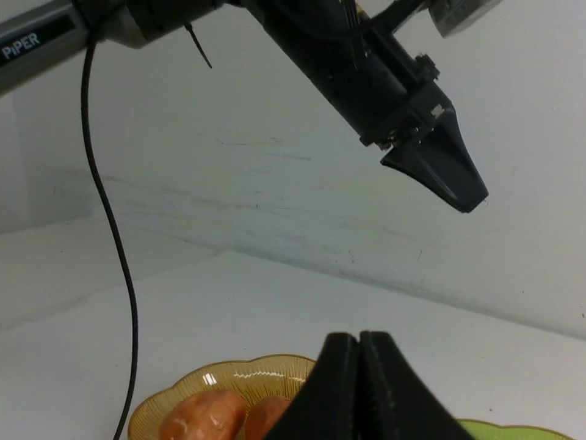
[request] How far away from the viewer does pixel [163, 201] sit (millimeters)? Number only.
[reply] 1327
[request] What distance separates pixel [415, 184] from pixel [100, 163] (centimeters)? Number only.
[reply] 90.5
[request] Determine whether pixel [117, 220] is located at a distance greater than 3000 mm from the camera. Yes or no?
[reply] No.
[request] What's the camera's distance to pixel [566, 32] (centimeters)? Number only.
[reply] 69.3
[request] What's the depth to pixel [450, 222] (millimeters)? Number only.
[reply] 862
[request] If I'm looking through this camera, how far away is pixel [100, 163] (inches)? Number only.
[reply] 57.8
